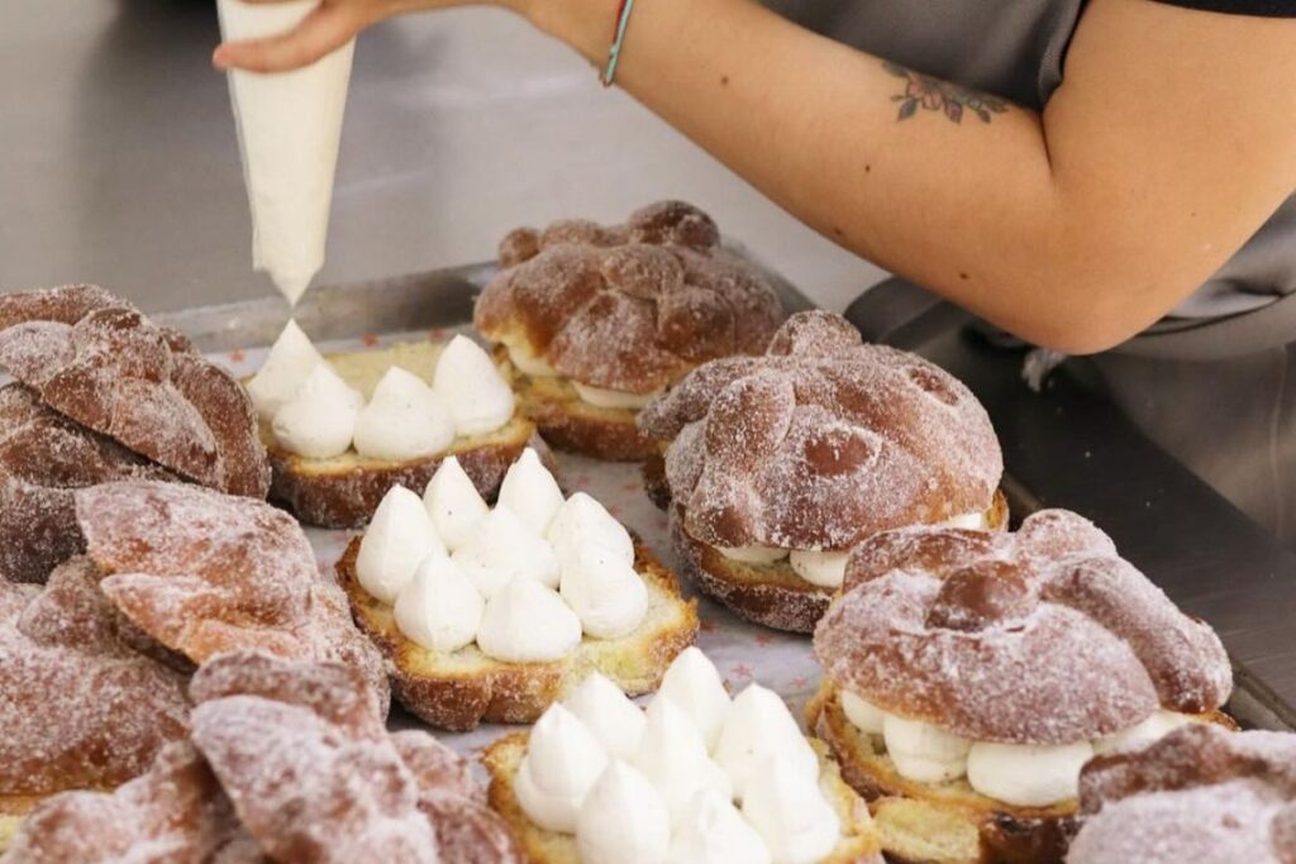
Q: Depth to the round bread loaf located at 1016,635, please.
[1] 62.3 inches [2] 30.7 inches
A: [2] 30.7 inches
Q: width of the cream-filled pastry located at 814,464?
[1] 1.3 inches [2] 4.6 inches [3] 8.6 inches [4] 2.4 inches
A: [2] 4.6 inches
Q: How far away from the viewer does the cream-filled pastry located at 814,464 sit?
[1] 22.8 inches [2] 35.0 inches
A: [2] 35.0 inches
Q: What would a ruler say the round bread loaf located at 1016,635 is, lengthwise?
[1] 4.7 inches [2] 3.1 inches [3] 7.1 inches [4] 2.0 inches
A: [1] 4.7 inches
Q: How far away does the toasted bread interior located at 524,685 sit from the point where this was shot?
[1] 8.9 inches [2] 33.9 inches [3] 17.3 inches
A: [2] 33.9 inches
